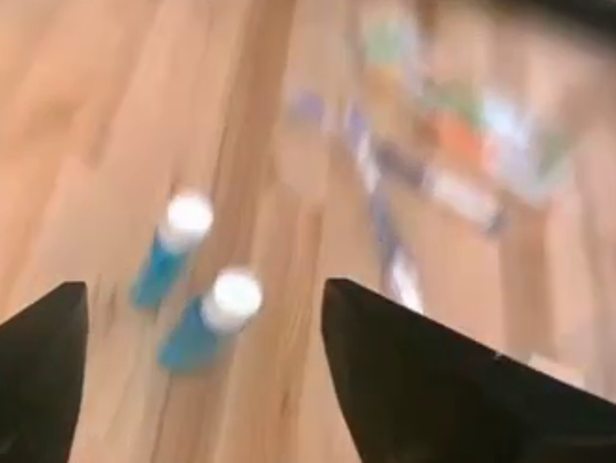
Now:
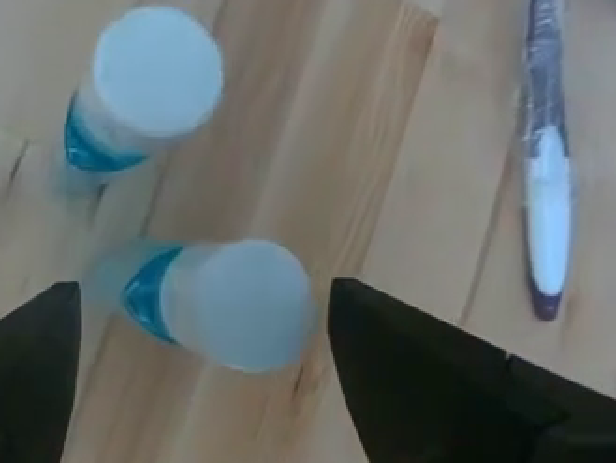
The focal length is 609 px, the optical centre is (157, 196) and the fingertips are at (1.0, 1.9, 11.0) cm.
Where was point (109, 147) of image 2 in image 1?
[167, 248]
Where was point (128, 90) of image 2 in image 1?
[178, 220]
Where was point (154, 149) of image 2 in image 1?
[194, 246]
